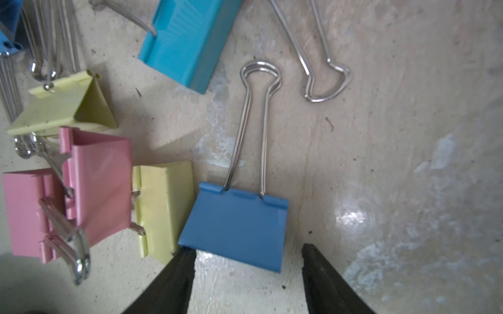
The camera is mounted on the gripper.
Is the blue clip seen at x=236, y=223 less than 30 mm away from the gripper tips or not?
A) No
B) Yes
Answer: B
